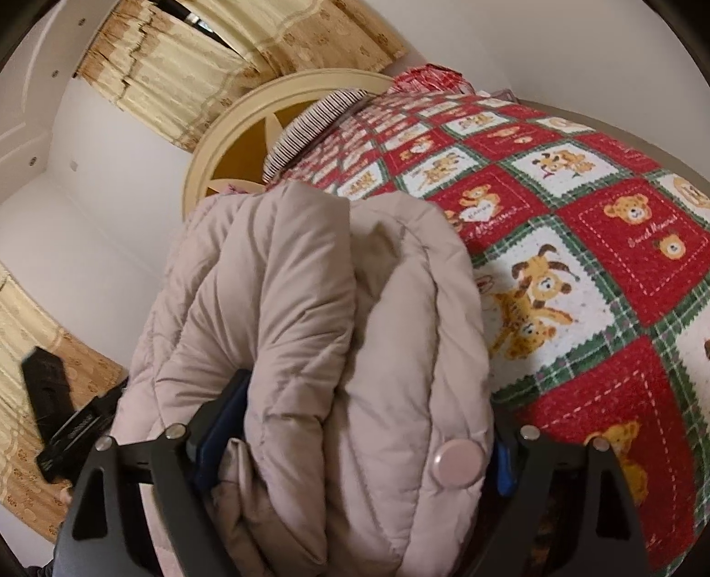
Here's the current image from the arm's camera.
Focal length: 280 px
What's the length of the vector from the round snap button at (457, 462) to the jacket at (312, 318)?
The Euclidean distance from the round snap button at (457, 462) to the jacket at (312, 318) measures 6.2 cm.
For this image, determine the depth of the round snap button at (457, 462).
The round snap button at (457, 462) lies at roughly 6.1 cm from the camera.
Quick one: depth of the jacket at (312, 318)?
The picture puts the jacket at (312, 318) at a depth of 8.9 cm.
